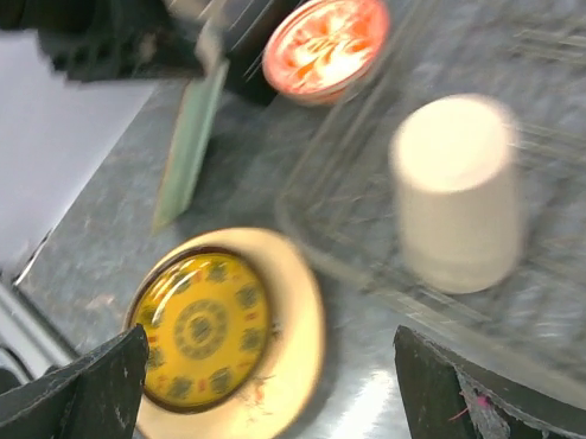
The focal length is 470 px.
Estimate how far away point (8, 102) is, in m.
0.540
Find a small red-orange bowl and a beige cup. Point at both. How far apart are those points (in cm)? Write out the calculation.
Small red-orange bowl: pixel (327, 44), depth ~ 46.2 cm
Beige cup: pixel (453, 150), depth ~ 23.7 cm
Gap in the image plane ~ 17.2 cm
Depth gap = 46.2 - 23.7 = 22.5 cm
Total distance = sqrt(gap in the image plane**2 + depth gap**2) = sqrt(17.2**2 + 22.5**2) = 28.3 cm
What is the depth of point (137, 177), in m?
0.545
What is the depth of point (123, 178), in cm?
55.4
